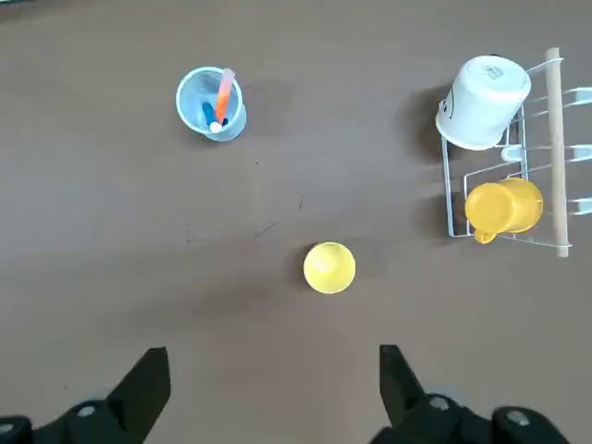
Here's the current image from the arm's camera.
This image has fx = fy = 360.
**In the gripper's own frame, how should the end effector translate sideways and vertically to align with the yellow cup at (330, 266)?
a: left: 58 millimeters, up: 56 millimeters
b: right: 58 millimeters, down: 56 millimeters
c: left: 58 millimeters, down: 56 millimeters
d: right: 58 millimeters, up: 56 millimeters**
b

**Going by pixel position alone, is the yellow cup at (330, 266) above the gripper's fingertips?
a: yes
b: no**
a

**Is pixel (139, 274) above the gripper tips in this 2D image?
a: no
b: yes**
b

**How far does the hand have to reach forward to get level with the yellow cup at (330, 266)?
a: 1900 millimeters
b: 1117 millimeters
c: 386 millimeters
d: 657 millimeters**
c

